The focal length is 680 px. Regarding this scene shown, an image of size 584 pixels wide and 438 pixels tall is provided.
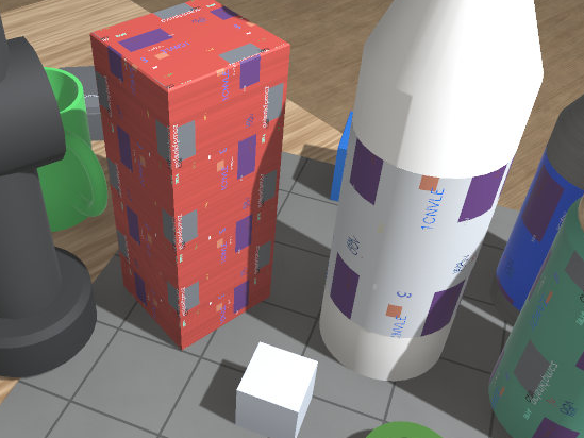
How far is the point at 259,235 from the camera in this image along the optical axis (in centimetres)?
39.0

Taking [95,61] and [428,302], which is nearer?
[95,61]

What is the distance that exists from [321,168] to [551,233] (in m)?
0.202

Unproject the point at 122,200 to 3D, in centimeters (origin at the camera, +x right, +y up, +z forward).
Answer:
(-9.4, 1.0, 37.2)

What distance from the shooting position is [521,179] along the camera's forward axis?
1.885 metres

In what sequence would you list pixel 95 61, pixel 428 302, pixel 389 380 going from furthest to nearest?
pixel 389 380
pixel 428 302
pixel 95 61

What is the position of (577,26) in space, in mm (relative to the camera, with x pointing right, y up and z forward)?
(1040, 708, 2597)

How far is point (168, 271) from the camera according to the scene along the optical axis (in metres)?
0.364

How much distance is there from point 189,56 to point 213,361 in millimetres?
183

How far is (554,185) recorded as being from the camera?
0.374m

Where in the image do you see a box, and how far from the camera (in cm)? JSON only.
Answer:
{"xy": [193, 159], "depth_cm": 31.5}

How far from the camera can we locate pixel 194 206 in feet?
1.099

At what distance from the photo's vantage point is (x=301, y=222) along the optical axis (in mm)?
493

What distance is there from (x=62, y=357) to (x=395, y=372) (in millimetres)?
190

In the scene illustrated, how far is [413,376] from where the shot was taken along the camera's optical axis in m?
0.401

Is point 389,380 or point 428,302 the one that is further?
point 389,380

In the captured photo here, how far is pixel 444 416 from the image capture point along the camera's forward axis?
385 mm

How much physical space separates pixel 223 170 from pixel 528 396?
0.619 ft
